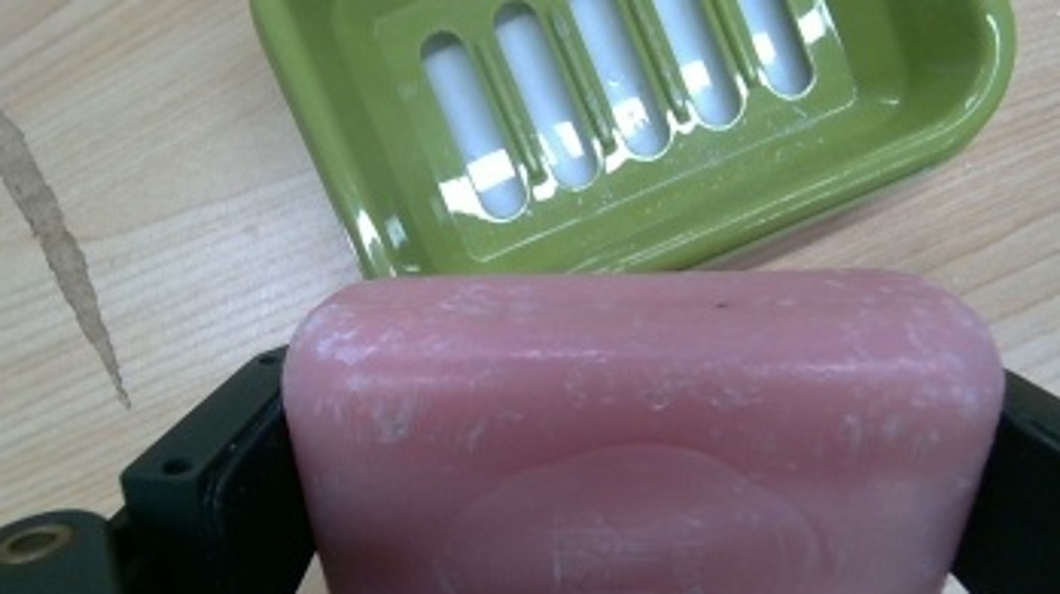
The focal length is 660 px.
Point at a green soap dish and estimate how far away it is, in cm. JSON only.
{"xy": [546, 135], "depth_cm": 14.8}
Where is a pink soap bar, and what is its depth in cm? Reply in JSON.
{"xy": [641, 464], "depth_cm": 7.0}
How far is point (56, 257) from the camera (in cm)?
15.7
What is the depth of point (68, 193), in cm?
15.6
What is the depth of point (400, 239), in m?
0.13
